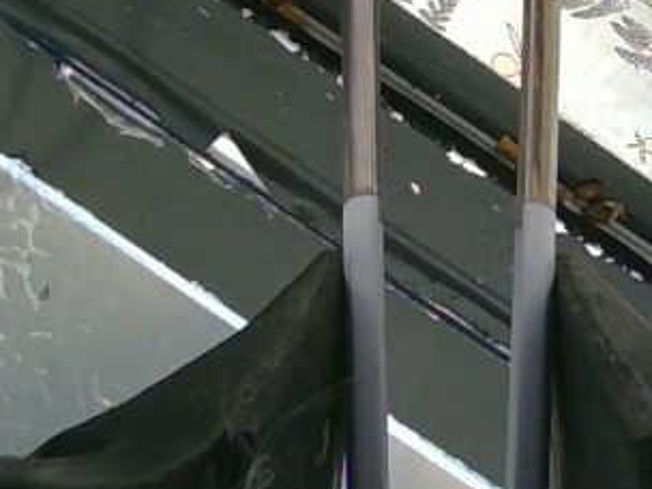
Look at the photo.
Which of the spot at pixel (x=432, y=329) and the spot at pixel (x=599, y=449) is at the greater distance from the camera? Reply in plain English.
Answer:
When the spot at pixel (x=432, y=329) and the spot at pixel (x=599, y=449) are compared by camera distance, the farther is the spot at pixel (x=432, y=329).
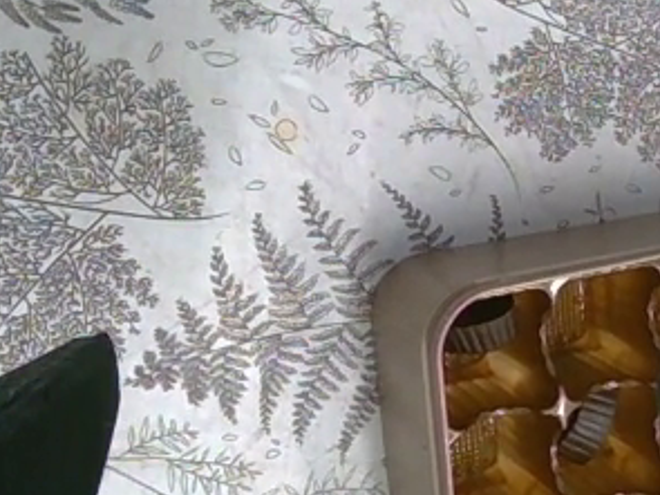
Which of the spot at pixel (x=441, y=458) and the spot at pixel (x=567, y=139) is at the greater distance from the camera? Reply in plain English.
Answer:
When the spot at pixel (x=441, y=458) and the spot at pixel (x=567, y=139) are compared by camera distance, the farther is the spot at pixel (x=567, y=139).
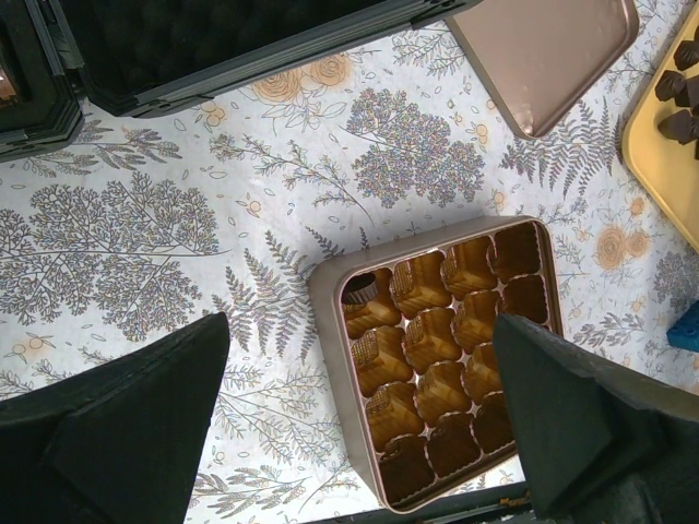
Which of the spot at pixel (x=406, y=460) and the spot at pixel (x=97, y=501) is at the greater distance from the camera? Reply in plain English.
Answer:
When the spot at pixel (x=406, y=460) and the spot at pixel (x=97, y=501) are compared by camera distance, the farther is the spot at pixel (x=406, y=460).
